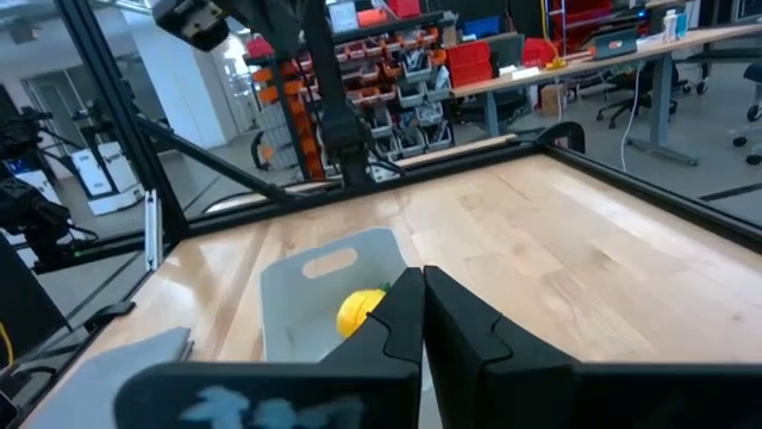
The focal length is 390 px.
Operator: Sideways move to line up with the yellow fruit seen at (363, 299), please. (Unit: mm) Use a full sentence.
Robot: Compared with the fingertips, the yellow fruit seen at (363, 299) sits off to the side by 28 mm to the left.
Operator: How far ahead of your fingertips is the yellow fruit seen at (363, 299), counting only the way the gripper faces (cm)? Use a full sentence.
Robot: Looking down the gripper's axis, the fingertips are behind the yellow fruit seen at (363, 299) by 22.2 cm.
